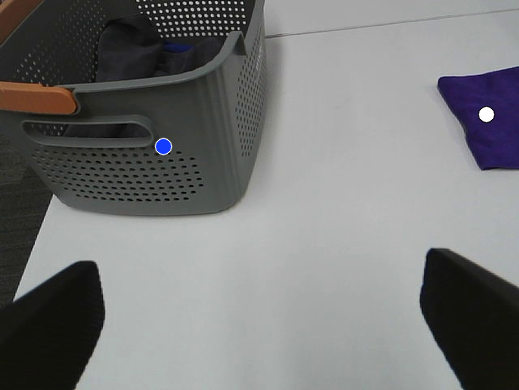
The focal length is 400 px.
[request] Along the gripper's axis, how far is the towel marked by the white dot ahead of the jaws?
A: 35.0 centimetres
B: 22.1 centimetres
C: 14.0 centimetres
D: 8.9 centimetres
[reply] A
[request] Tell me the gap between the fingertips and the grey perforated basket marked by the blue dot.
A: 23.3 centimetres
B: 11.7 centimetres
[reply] A
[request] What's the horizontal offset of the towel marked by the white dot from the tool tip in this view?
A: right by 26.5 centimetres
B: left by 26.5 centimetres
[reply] A
